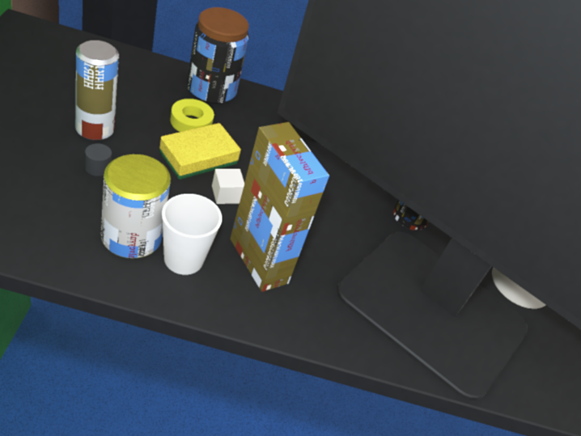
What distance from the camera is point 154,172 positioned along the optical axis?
76.5cm

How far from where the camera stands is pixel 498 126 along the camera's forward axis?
68.1cm

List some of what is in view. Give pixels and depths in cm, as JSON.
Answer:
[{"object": "box", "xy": [277, 205], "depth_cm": 74.0}, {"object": "can", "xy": [133, 205], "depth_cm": 74.1}, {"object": "cylinder", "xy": [97, 158], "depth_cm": 87.4}]

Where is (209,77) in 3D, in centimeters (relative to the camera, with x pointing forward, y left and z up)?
(101.4, 12.3, 21.4)

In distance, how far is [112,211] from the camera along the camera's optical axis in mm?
759

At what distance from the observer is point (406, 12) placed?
0.687 metres

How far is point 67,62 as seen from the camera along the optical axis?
1.041m

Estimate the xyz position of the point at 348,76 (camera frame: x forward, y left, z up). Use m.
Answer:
(0.771, -0.067, 0.164)

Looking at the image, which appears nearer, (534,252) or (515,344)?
(534,252)

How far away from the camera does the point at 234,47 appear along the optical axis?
0.983m

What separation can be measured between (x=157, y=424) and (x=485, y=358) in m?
0.989

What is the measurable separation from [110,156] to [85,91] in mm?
90

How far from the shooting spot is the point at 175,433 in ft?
5.162

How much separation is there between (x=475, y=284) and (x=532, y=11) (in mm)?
336

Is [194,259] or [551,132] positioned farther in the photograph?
[194,259]

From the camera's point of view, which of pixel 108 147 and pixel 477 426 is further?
pixel 477 426

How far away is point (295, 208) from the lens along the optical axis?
723 mm

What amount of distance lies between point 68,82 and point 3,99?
0.332 feet
